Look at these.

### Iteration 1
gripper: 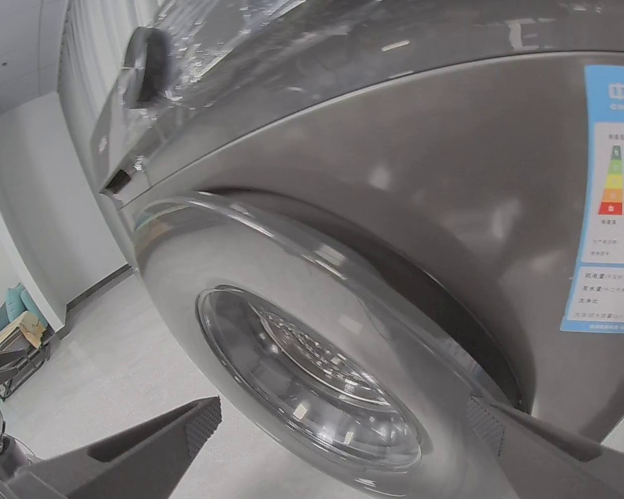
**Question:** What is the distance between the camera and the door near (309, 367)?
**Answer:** ~41.7 centimetres

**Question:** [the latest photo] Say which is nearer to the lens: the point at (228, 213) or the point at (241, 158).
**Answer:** The point at (228, 213)


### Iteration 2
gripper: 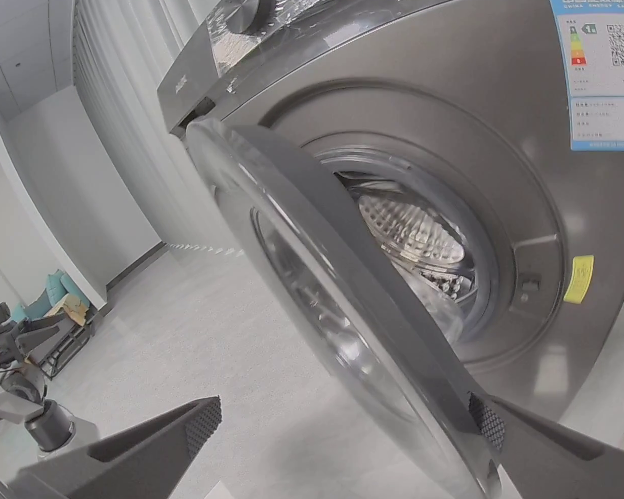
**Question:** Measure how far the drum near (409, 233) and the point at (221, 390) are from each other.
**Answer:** ~87.2 centimetres

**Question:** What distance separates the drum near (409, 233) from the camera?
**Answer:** ~61.3 centimetres

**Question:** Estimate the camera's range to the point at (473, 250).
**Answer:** ~23.0 centimetres

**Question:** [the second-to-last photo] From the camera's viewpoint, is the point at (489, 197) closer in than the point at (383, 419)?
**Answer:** Yes

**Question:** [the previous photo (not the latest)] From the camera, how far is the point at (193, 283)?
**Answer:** ~23.4 centimetres

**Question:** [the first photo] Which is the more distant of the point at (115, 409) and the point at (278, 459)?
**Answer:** The point at (115, 409)

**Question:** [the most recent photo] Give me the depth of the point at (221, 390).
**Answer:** ~90.5 centimetres

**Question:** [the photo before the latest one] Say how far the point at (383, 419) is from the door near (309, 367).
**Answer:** ~15.1 centimetres

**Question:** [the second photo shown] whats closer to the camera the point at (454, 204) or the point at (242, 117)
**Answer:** The point at (454, 204)

